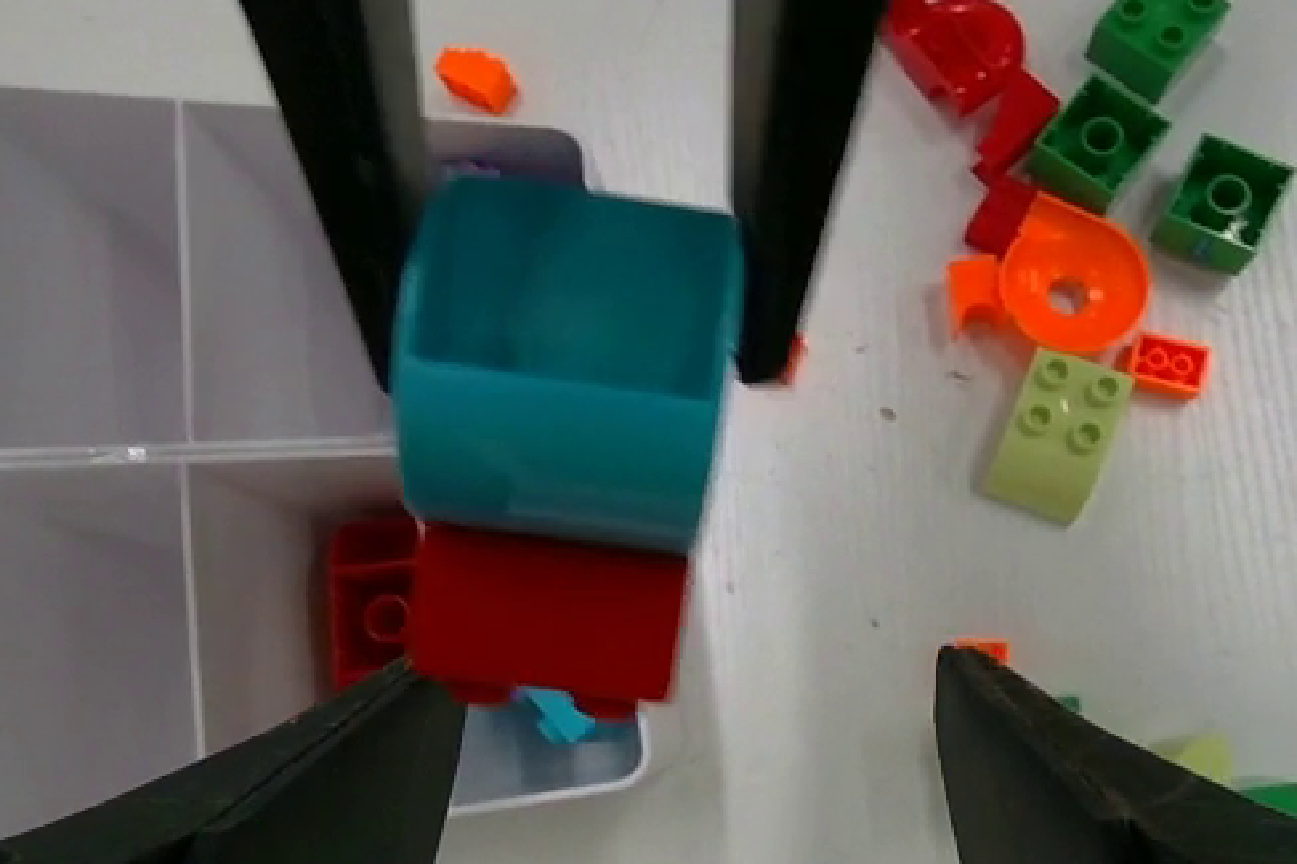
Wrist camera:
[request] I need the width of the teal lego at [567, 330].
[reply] Probably around 1.2 inches.
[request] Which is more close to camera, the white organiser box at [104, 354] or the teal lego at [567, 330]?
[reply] The teal lego is closer to the camera.
